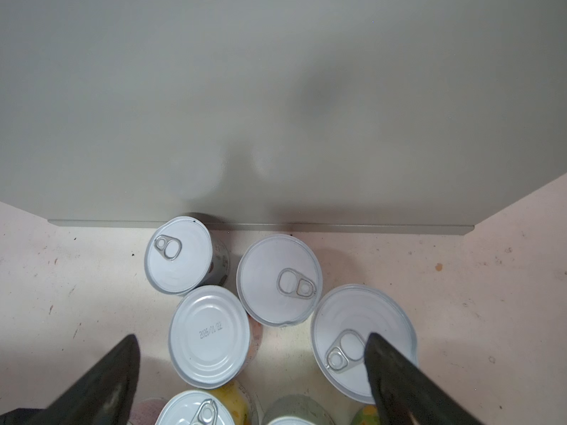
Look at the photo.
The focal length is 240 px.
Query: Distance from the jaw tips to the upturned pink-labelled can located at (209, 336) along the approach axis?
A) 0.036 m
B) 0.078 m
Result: B
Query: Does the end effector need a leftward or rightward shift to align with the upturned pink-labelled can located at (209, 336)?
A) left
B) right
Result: A
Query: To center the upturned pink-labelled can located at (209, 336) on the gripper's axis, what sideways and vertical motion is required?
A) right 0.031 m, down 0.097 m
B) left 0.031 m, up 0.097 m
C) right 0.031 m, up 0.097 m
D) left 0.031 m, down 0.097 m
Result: D
